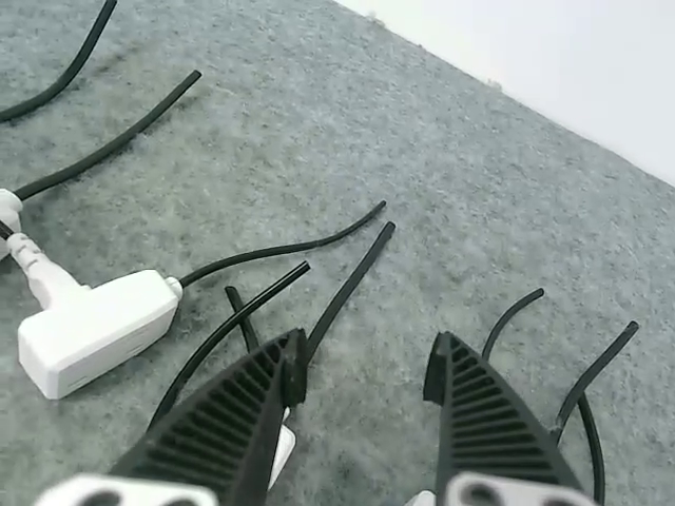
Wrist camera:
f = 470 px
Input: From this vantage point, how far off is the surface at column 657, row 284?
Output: 32.7 centimeters
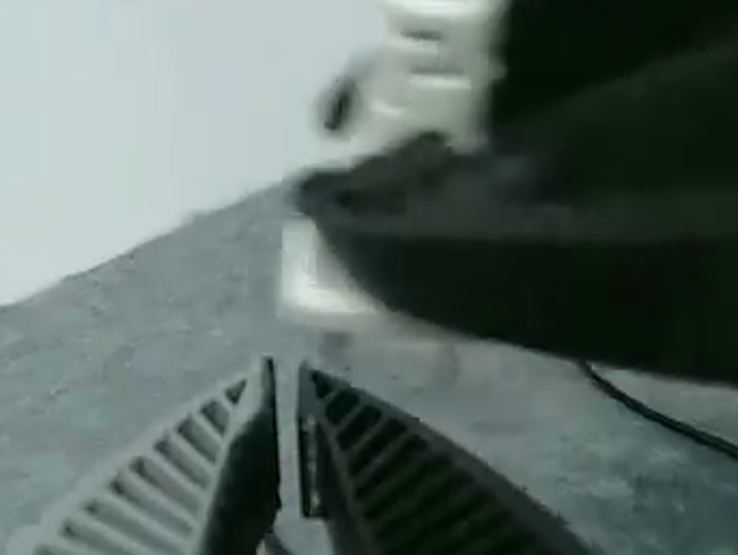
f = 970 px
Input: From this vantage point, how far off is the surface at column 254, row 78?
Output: 53.7 centimeters
